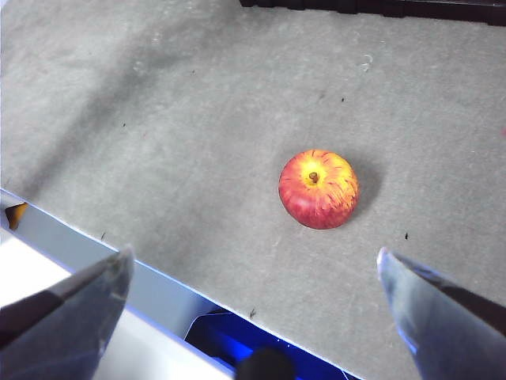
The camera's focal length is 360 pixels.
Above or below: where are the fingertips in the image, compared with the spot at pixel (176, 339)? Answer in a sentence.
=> In the image, the fingertips are above the spot at pixel (176, 339).
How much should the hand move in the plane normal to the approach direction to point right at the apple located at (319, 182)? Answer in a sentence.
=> In the gripper's own frame, pointing the fingers straight at the apple located at (319, 182) calls for a shift of 5.2 centimeters right and 3.4 centimeters down.
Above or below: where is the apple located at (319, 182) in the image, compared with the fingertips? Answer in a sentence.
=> In the image, the apple located at (319, 182) is above the fingertips.
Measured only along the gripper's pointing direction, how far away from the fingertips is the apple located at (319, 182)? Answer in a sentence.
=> Measured along the approach axis, the fingertips are short of the apple located at (319, 182) by 17.4 centimeters.
